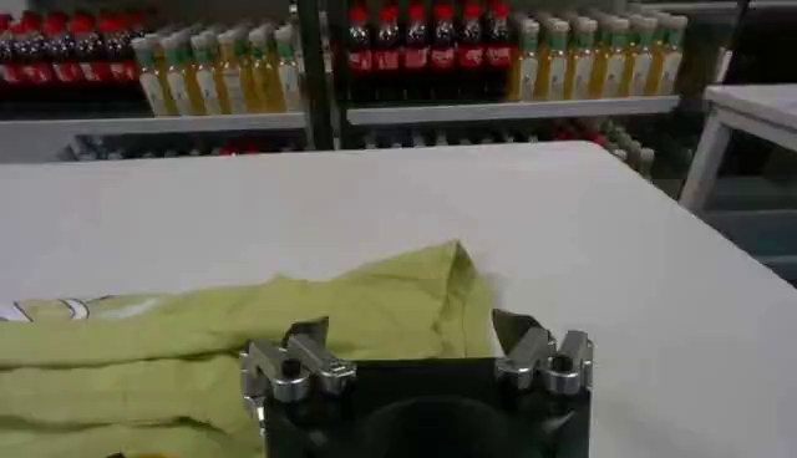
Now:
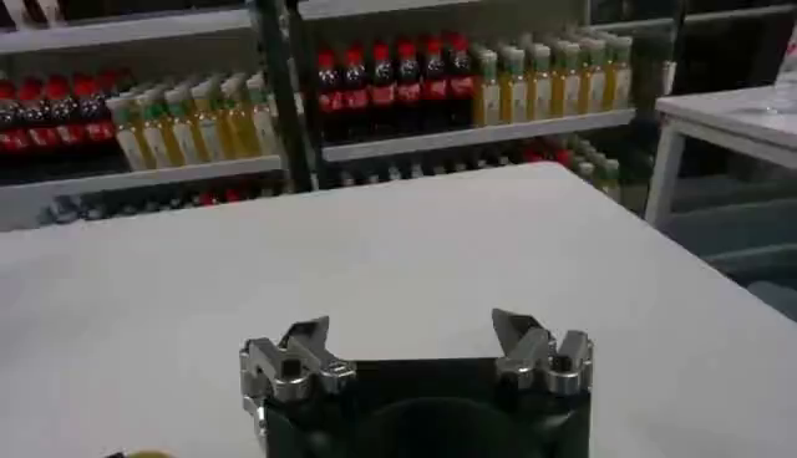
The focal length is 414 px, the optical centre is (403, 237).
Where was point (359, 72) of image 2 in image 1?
[392, 32]
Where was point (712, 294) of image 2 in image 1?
[763, 295]
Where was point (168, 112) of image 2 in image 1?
[193, 58]
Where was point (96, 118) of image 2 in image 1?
[120, 58]
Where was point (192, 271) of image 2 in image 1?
[206, 219]
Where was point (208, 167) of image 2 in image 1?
[230, 119]
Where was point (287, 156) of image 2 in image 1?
[310, 115]
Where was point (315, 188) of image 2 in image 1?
[336, 148]
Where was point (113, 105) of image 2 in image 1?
[138, 45]
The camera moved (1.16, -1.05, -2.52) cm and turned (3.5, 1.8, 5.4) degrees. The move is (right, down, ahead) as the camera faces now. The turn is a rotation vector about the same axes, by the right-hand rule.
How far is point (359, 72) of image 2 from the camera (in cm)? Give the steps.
In image 1: (392, 32)
Lens distortion: small
Without the rotation = (392, 32) rotated by (-3.5, -1.8, -5.4) degrees = (362, 65)
Parallax in y = 65 - 72 = -7 px, too small to triangulate
Estimated depth ~ 110.3 cm
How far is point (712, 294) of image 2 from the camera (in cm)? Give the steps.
In image 1: (763, 295)
Lens distortion: small
Without the rotation = (763, 295) rotated by (-3.5, -1.8, -5.4) degrees = (748, 286)
Parallax in x = 748 - 712 = 36 px
Pixels from centre = 748 - 403 = 345 px
Depth = (focal length * move right - pixels from centre * move ahead) / parallax = (414 * 1.16 - 345 * (-2.52)) / 36 = (480.24 - (-869.4)) / 36 = 1349.64 / 36 = 37.5 cm
